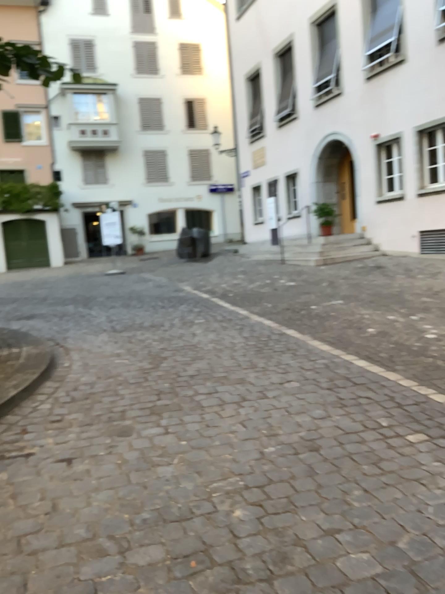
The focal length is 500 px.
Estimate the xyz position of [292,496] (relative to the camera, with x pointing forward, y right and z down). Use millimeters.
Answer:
(2424, 343, 1000)

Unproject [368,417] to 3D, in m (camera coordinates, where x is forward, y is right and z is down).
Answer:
(3.41, 1.00, 0.87)

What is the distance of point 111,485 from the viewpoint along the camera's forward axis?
2.54 m

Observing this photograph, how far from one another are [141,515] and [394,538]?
1.11 meters

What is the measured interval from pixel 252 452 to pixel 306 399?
100 centimetres

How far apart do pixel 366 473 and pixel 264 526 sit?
0.75 m

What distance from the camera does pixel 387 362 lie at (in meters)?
4.72

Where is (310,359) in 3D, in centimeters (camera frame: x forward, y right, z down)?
(486, 87, 67)

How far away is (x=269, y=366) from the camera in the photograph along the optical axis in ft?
15.2

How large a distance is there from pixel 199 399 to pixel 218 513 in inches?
59.7

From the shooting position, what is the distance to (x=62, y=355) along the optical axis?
16.3ft

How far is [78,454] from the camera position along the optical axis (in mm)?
2877

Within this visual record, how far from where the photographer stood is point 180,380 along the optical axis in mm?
4250

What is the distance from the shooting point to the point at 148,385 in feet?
13.5

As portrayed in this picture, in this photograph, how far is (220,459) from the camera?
2.81m

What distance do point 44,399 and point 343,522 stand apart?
2.46 metres

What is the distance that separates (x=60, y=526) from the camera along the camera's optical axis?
220cm
